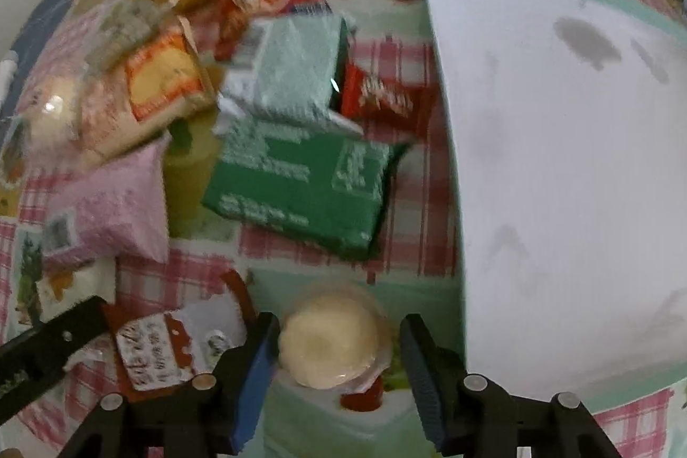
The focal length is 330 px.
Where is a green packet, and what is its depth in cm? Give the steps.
Position in the image: (301, 183)
Opposite edges: (285, 234), (319, 131)
Apparent size = √((319 - 285)² + (234 - 131)²) = 108 px
Real size ≈ 4.1 cm
Depth = focal length · real size / apparent size = 330 · 4.1 / 108 = 12.5 cm
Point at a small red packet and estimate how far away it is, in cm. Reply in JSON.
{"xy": [368, 97], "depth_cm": 12.9}
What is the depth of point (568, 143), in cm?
12.5
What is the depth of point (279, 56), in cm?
12.7
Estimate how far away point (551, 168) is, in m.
0.124
